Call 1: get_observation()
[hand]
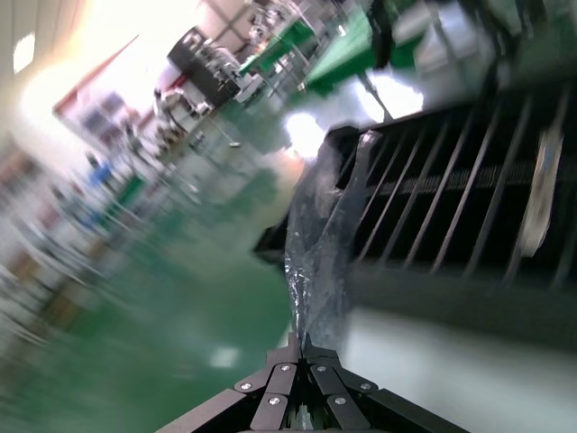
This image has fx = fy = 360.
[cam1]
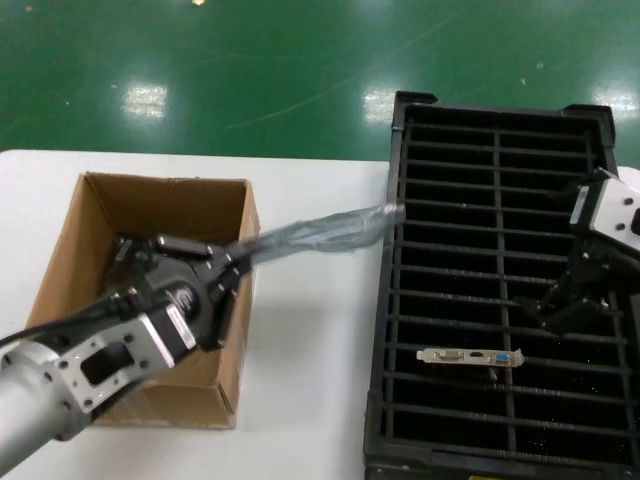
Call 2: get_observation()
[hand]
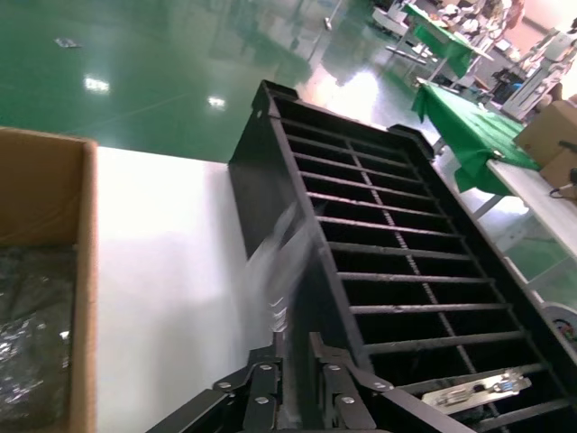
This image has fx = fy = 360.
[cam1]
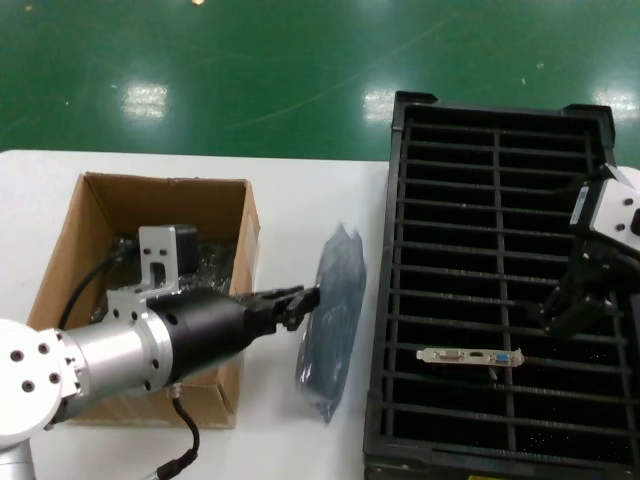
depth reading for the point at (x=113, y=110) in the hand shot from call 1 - 6.97 m
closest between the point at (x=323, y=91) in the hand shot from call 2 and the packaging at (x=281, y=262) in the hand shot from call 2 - the packaging at (x=281, y=262) in the hand shot from call 2
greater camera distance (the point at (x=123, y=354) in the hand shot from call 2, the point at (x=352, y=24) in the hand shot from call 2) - the point at (x=352, y=24) in the hand shot from call 2
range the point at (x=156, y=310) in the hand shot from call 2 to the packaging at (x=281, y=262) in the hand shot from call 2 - 0.15 m
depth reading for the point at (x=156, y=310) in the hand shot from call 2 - 0.38 m
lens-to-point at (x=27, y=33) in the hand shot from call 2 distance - 1.81 m
